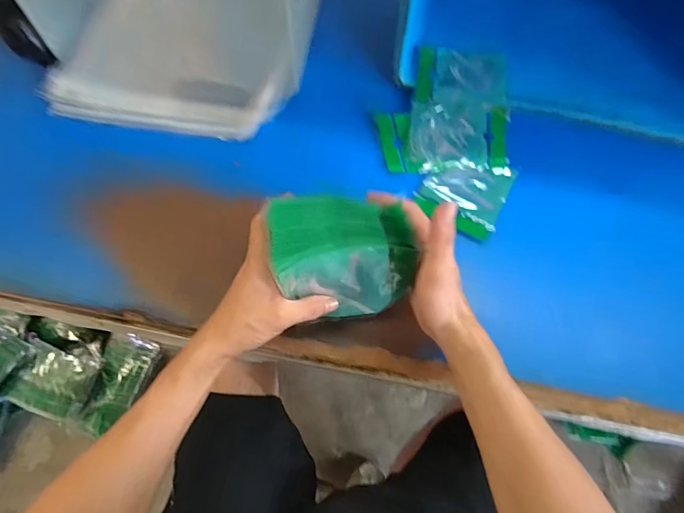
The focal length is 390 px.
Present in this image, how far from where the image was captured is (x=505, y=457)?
314 millimetres

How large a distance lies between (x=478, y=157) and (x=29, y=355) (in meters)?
1.133

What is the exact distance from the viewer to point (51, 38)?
55.1 cm

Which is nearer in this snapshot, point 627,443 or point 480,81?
point 480,81

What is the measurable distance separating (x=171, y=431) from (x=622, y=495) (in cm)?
115.4

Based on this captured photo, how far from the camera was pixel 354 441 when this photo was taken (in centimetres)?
104.0

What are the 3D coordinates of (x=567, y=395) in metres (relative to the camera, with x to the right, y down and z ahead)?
(0.233, 0.144, 0.404)

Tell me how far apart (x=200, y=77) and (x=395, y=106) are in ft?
1.306

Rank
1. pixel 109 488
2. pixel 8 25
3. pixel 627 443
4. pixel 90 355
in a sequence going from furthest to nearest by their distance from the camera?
1. pixel 90 355
2. pixel 627 443
3. pixel 8 25
4. pixel 109 488

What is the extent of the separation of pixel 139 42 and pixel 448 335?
0.674m

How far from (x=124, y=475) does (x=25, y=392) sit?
896mm

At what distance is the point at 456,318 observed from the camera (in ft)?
1.127

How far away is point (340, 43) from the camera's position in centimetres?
58.6

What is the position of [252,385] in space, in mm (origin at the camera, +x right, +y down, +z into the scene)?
(-107, 154, 470)

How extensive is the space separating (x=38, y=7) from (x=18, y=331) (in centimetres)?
83.9

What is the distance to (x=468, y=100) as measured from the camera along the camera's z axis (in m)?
0.559

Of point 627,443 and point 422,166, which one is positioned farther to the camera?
point 627,443

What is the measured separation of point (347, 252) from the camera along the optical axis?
1.167 feet

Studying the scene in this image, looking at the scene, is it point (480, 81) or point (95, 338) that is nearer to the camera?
point (480, 81)

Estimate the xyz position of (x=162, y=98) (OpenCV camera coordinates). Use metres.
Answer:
(-0.314, -0.277, 0.686)

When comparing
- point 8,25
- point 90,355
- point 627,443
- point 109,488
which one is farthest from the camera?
point 90,355

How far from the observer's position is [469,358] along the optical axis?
1.119 ft

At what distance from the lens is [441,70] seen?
581 millimetres
